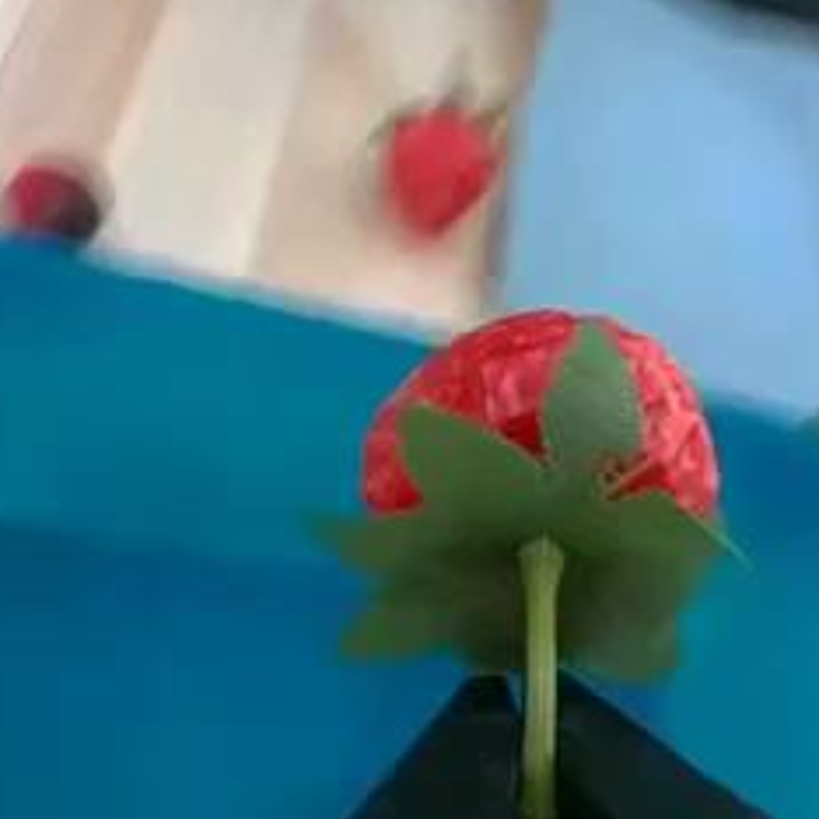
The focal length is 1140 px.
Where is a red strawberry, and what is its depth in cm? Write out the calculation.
Position in the image: (439, 159)
Edges: (392, 205), (481, 116)
Size in pixels = √((481 − 392)² + (205 − 116)²) = 126 px
Physical size ≈ 3.6 cm
Distance from the camera = focal length × physical size ÷ size in pixels = 1140 × 3.6 ÷ 126 = 32.6 cm
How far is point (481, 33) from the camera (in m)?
0.414
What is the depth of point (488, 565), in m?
0.108
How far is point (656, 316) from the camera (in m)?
0.346
